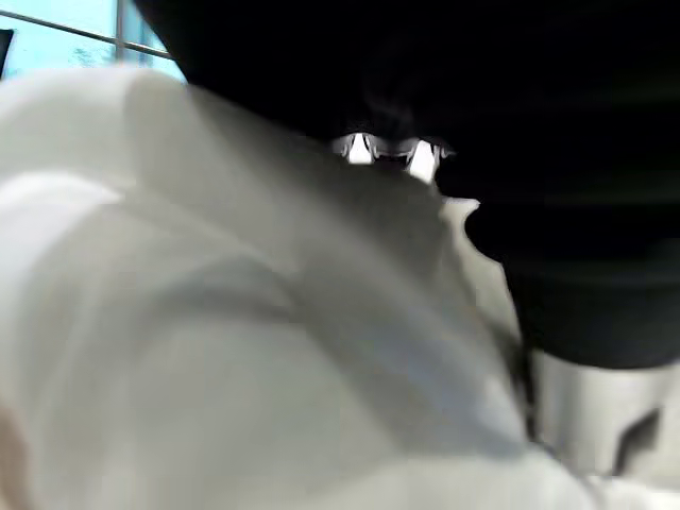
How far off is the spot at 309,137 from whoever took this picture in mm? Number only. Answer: 90
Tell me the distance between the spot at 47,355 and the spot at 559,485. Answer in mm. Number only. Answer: 116
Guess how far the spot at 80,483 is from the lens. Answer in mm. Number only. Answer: 65
